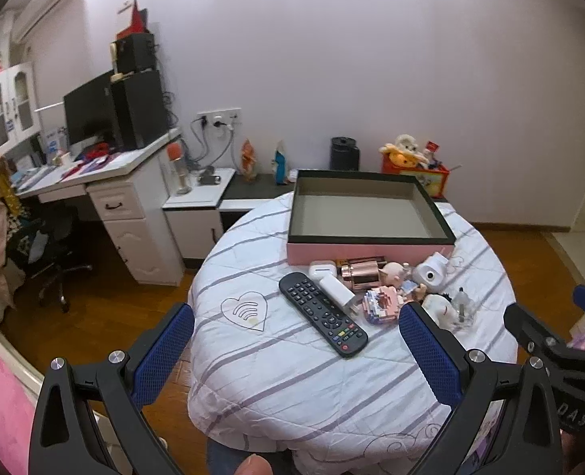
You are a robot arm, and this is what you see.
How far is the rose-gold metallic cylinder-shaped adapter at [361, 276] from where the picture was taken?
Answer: Its depth is about 0.329 m.
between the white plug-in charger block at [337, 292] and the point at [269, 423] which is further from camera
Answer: Farther: the white plug-in charger block at [337, 292]
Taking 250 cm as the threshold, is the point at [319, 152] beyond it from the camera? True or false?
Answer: false
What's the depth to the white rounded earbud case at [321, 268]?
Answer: 0.365 m, roughly.
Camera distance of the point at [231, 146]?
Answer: Its depth is about 1.287 m.
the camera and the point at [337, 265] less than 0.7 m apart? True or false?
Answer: true
